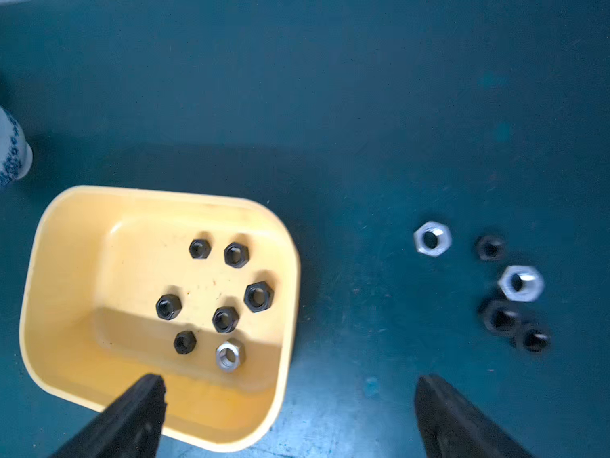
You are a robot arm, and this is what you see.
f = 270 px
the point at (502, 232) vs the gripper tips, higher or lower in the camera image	higher
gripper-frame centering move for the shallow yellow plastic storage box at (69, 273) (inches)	8.3 left, then 2.4 down
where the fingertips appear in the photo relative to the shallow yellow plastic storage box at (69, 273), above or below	below
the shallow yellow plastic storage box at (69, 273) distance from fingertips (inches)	10.7
